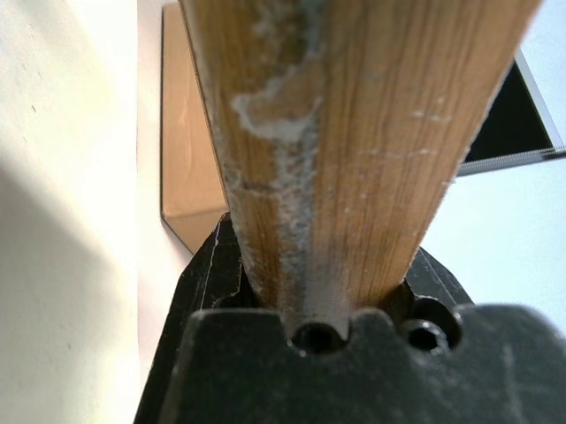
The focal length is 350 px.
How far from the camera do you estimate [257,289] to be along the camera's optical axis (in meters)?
0.068

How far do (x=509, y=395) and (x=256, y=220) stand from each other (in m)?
0.048

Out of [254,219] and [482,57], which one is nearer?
[482,57]

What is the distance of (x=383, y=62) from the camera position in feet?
0.156

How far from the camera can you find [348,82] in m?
0.049

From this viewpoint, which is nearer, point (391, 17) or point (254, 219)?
point (391, 17)

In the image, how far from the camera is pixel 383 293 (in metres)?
0.070

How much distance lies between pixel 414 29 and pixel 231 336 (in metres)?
0.052

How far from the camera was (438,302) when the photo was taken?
0.212ft

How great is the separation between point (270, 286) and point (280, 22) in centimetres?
4.6

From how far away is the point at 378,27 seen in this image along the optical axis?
1.73 inches

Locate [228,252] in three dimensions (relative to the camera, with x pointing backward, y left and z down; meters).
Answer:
(-0.079, 0.011, 0.009)

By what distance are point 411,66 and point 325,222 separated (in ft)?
0.102

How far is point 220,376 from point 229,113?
4.0 cm

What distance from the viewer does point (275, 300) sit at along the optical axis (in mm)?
68

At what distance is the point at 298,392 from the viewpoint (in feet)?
0.159

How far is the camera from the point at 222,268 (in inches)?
2.90

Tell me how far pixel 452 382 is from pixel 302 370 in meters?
0.021

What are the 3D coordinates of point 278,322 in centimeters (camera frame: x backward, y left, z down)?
(-6.1, 0.0, 1.9)

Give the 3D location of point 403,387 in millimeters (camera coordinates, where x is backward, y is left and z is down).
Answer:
(-48, -17, 25)
